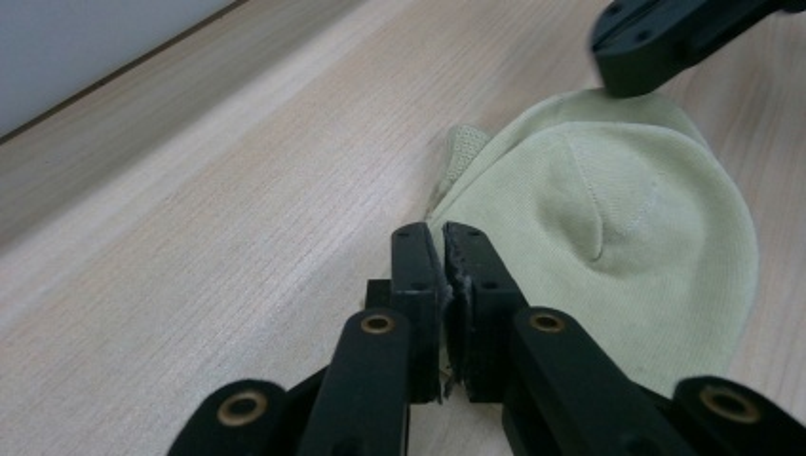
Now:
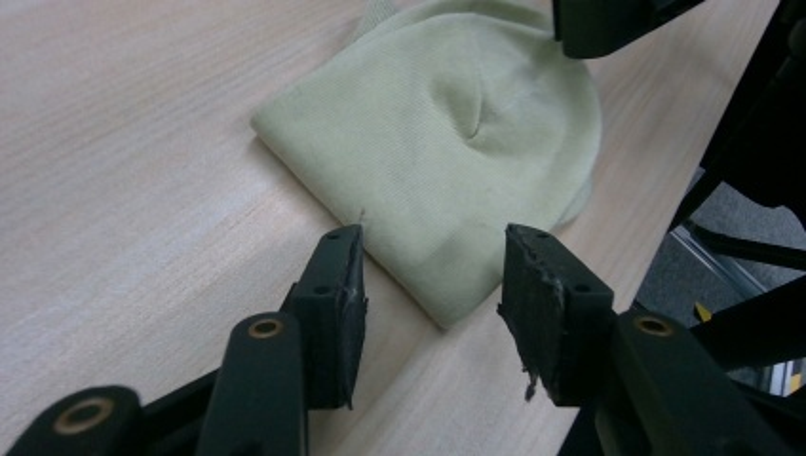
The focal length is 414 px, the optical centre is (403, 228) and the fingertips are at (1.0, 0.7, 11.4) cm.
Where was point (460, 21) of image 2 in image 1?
[556, 135]
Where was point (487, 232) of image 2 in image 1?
[649, 377]
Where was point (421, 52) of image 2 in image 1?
[521, 181]
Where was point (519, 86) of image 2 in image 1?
[641, 197]
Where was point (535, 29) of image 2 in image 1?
[641, 125]
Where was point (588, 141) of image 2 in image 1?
[741, 244]
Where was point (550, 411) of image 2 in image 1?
out of view
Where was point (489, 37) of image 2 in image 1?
[592, 145]
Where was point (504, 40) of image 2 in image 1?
[610, 146]
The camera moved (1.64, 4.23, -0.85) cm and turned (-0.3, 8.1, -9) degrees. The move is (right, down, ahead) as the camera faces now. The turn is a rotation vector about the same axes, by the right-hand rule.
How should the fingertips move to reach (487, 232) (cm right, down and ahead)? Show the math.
Match in image 1: (649, 377)
Lens distortion: small
Corrected for the turn = (649, 377) rotated by (0.3, -8.1, 9) degrees = (552, 395)
Disparity in y = 395 − 232 = 163 px
Pixels from centre = 395 − 228 = 167 px
Depth = (focal length × move down − pixels from centre × move ahead) / disparity = (414 × 4.23 − 167 × (-0.85)) / 163 = (1751.22 − (-141.95)) / 163 = 1893.17 / 163 = 11.6 cm
Right of the camera = (x − centre x) × depth / focal length = (487 − 403) × 11.6 / 414 = 2.4 cm
Down from the camera = (y − centre y) × depth / focal length = (232 − 228) × 11.6 / 414 = 0.1 cm
From the fingertips = (right, down, depth) − fingertips = (2.4, 0.1, 11.6) − (1.0, 0.7, 11.4) = (1.4, -0.6, 0.2) cm
Is that point where the fingertips would close? yes
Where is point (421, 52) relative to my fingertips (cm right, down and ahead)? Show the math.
Match in image 1: (521, 181)
Lens distortion: small
Corrected for the turn = (521, 181) rotated by (0.3, -8.1, 9) degrees = (466, 194)
Disparity in y = 194 − 52 = 142 px
Pixels from centre = 194 − 228 = -34 px
Depth = (focal length × move down − pixels from centre × move ahead) / disparity = (414 × 4.23 − (-34) × (-0.85)) / 142 = (1751.22 − 28.9) / 142 = 1722.32 / 142 = 12.1 cm
Right of the camera = (x − centre x) × depth / focal length = (421 − 403) × 12.1 / 414 = 0.5 cm
Down from the camera = (y − centre y) × depth / focal length = (52 − 228) × 12.1 / 414 = -5.1 cm
From the fingertips = (right, down, depth) − fingertips = (0.5, -5.1, 12.1) − (1.0, 0.7, 11.4) = (-0.5, -5.8, 0.7) cm
Is that point where the fingertips would close? no
